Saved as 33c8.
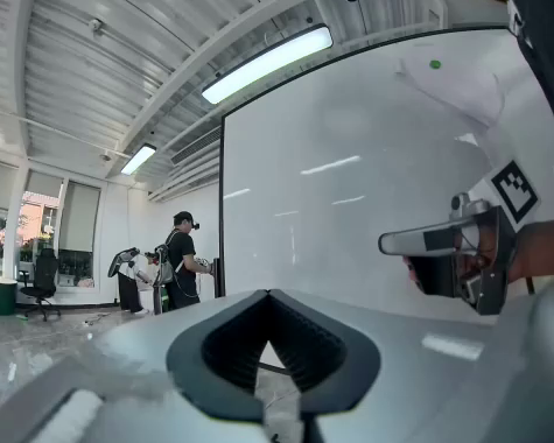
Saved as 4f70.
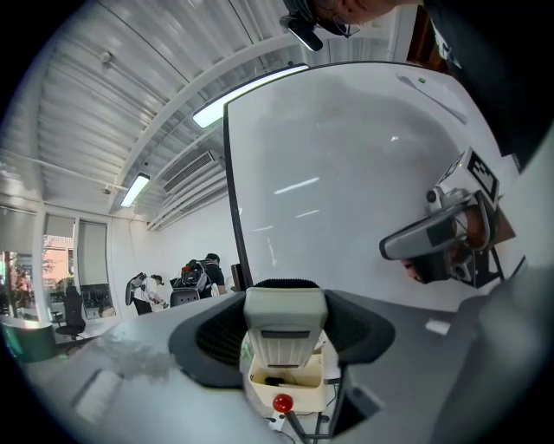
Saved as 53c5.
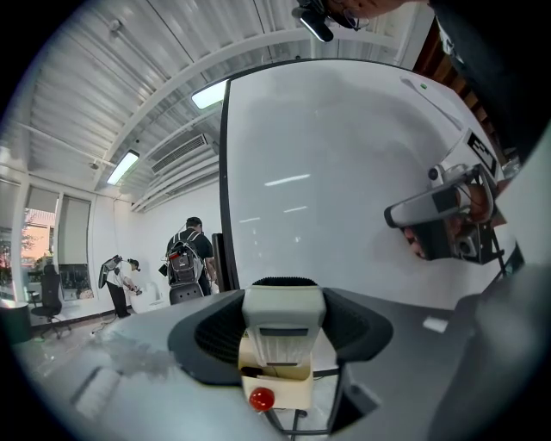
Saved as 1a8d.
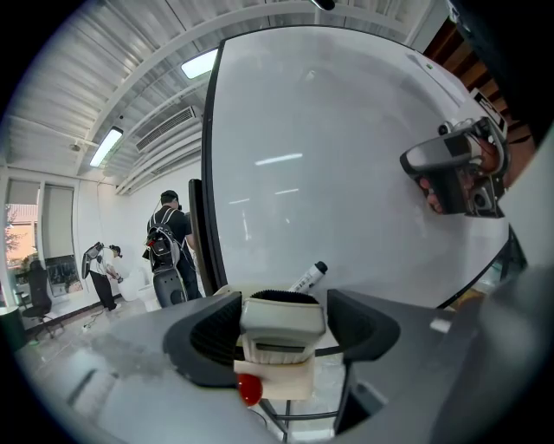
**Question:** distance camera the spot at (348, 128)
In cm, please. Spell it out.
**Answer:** Eighteen centimetres.

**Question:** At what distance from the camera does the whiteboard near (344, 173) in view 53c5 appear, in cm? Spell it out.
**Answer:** Twenty-two centimetres.

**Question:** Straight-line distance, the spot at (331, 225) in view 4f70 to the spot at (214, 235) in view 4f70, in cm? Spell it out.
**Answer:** Two hundred thirty-six centimetres.

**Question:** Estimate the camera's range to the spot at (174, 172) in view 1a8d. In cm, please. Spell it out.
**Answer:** One hundred eighty-six centimetres.

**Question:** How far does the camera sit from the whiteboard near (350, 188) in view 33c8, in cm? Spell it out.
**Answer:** Thirty-nine centimetres.

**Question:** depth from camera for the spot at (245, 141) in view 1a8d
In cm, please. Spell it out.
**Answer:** Nineteen centimetres.

